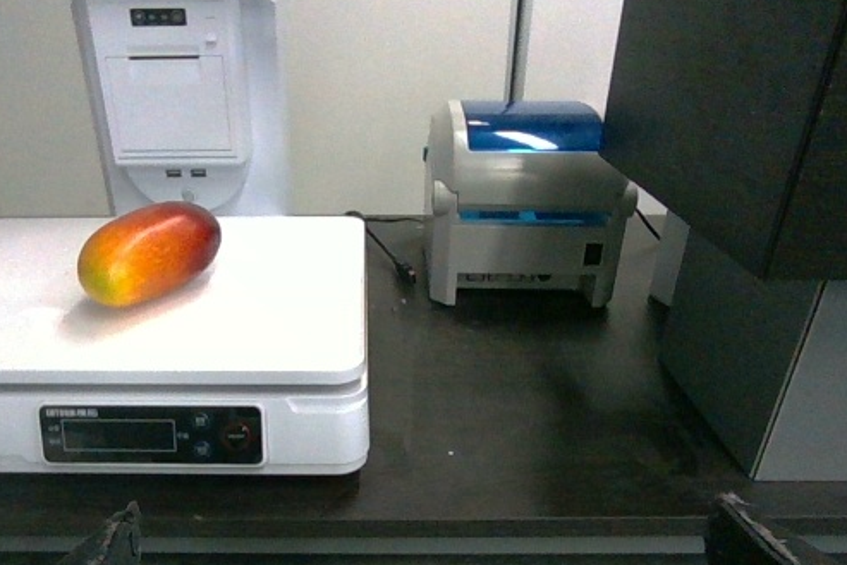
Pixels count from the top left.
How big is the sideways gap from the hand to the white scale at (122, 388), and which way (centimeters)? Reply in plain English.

The left-right offset of the white scale at (122, 388) with respect to the end effector is 14.3 cm left.

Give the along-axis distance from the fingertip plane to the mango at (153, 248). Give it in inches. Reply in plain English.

Measured along the approach axis, the fingertips are short of the mango at (153, 248) by 13.7 in.

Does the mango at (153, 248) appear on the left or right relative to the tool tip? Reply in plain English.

With respect to the fingers, the mango at (153, 248) is located on the left.

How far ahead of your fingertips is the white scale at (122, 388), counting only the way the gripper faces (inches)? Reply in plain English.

To be level with the white scale at (122, 388), the gripper must still advance 10.3 in.

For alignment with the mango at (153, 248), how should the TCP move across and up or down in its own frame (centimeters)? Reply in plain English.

Aligning the claw with the mango at (153, 248) in the end effector's frame takes 13.9 cm left and 8.3 cm down.

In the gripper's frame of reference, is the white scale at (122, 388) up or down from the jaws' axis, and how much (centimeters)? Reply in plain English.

The up/down move of the end effector in its own frame that lines it up with the white scale at (122, 388) is 13.8 cm down.

